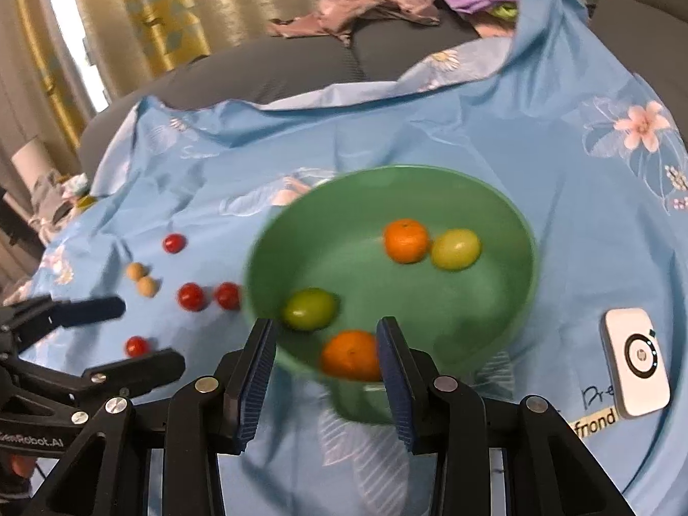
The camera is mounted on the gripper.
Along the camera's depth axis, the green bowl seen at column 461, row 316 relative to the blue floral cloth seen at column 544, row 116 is closer.
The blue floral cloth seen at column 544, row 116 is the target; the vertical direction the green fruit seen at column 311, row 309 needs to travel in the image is up.
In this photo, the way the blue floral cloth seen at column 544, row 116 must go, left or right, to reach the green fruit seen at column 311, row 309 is left.
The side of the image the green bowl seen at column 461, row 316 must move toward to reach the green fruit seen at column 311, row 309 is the left.
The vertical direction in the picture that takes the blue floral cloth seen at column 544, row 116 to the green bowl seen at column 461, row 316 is down.
